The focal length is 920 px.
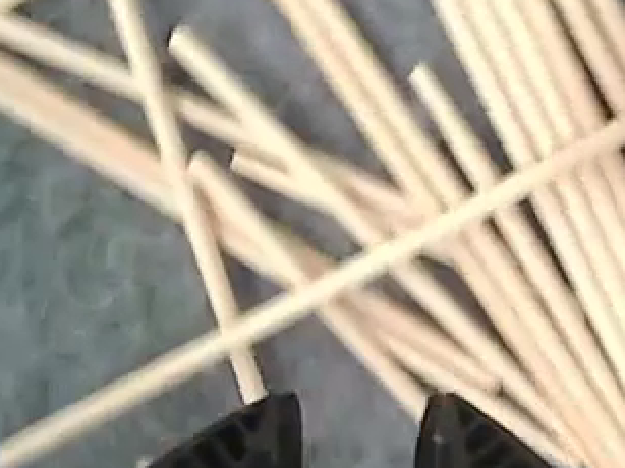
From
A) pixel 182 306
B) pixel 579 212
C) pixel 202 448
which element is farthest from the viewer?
pixel 182 306

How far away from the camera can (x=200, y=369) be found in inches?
9.42

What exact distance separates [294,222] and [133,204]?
4.0 cm

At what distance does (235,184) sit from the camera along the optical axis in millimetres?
229

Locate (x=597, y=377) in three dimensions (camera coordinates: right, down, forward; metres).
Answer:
(0.068, 0.034, 0.215)

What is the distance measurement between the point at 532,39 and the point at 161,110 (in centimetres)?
8.7

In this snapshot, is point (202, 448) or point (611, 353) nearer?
point (202, 448)

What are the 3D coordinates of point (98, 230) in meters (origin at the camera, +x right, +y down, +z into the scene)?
(-0.053, -0.001, 0.235)

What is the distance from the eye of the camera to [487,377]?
22.4 cm

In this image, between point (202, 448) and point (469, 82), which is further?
point (469, 82)

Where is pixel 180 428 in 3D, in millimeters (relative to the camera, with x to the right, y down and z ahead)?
(-35, 51, 243)

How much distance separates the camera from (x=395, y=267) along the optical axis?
21.9 cm

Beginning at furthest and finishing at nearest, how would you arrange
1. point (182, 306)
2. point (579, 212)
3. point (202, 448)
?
point (182, 306), point (579, 212), point (202, 448)

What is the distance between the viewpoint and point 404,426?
0.23 metres

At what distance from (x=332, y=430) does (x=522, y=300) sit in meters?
0.06

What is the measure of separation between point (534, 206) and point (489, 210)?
0.01 metres

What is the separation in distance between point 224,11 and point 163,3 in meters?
0.01

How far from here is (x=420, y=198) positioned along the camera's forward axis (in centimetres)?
21.4

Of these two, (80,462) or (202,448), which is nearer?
(202,448)

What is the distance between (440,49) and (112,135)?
8.1 cm

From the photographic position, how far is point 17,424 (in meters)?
0.25

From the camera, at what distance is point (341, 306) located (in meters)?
0.22

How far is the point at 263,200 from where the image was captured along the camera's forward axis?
22.9 centimetres
